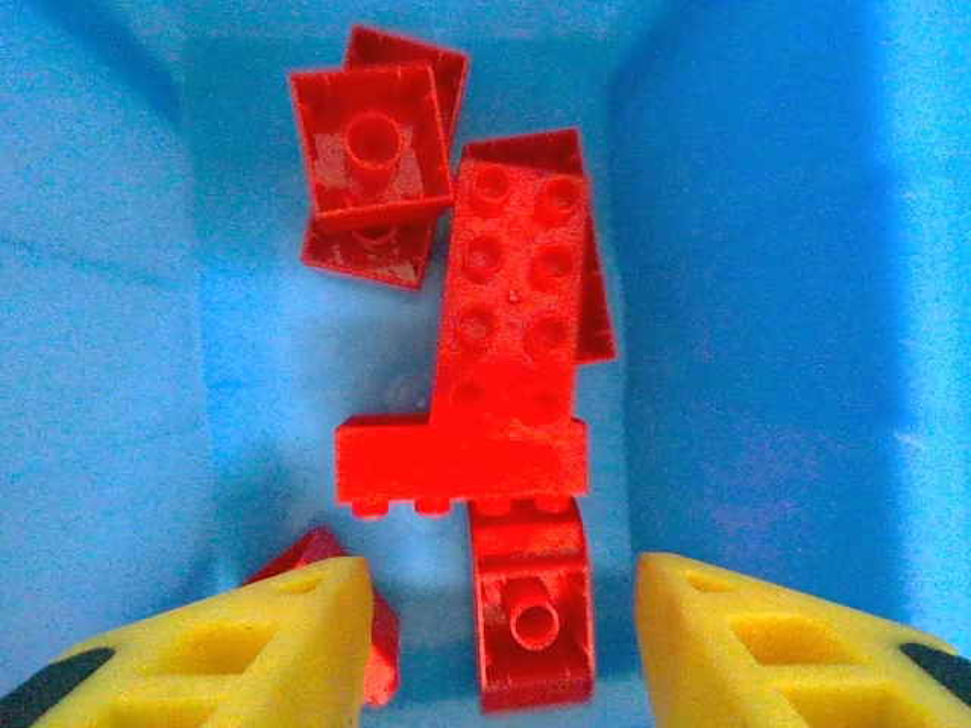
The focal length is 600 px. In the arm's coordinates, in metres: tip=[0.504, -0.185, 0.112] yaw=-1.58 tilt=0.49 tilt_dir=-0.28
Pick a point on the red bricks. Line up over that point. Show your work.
Red bricks: pixel (509, 304)
Where the gripper would land: (465, 499)
Gap right in the picture ≈ 0.009 m
Gap up in the picture ≈ 0.051 m
Picture right, in the arm's axes = (cos(yaw), sin(yaw)) = (cos(-1.58), sin(-1.58)) = (-0.009, -1.000)
Picture up, in the arm's axes = (-sin(yaw), cos(yaw)) = (1.000, -0.009)
Move = gap right × picture right + gap up × picture up = 0.009 × (-0.009, -1.000) + 0.051 × (1.000, -0.009) = (0.051, -0.009) m
Target = tip + move = (0.504, -0.185) + (0.051, -0.009) = (0.555, -0.194) m
Length of the move = √(0.051² + (-0.009)²) = 0.052 m
Lined up already (within 0.02 m)? 0.052 ≥ 0.02, so no
